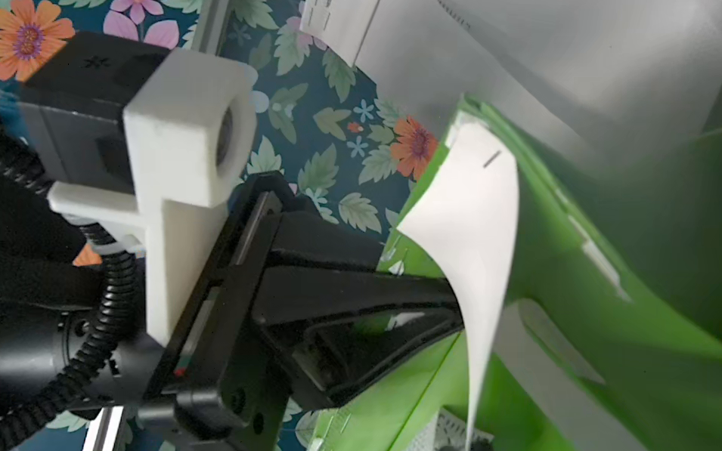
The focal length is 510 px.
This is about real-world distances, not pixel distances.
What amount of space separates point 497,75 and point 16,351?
21.6 cm

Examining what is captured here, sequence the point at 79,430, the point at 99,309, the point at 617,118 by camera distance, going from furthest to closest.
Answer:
the point at 79,430
the point at 99,309
the point at 617,118

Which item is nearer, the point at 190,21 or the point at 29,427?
the point at 29,427

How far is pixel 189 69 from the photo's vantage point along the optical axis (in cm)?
14.5

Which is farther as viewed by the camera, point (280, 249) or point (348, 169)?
point (348, 169)

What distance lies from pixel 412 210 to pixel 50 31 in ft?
2.315

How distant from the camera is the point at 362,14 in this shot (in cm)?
26.4

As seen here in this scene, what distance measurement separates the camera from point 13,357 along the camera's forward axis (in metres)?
0.224

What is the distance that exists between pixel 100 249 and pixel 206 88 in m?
0.069

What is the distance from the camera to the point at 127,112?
133mm

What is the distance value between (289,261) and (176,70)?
0.077 m

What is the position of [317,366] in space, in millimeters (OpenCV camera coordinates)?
(-13, 48, 197)

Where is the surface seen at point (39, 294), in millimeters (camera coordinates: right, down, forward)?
(-111, 22, 207)

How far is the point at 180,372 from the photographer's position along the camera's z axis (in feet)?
0.583

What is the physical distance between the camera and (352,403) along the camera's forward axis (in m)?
0.217

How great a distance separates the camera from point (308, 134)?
73.9cm

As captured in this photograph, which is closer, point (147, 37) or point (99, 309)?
point (99, 309)

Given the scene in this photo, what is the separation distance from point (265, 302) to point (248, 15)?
0.632 meters

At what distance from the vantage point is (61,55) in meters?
0.146

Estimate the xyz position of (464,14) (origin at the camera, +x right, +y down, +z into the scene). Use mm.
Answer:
(47, -88, 217)

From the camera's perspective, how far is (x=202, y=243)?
0.604ft

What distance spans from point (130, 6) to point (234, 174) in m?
0.657

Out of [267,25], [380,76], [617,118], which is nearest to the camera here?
[617,118]
